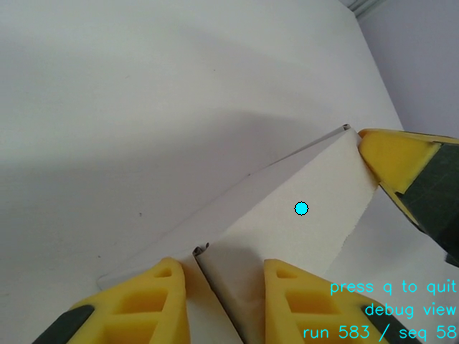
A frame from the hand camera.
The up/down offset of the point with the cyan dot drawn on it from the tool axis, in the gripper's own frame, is 0.6 centimeters up.
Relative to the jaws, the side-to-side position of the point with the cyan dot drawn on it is 2.9 centimeters right.
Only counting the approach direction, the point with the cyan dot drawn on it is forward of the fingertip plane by 3.2 centimeters.
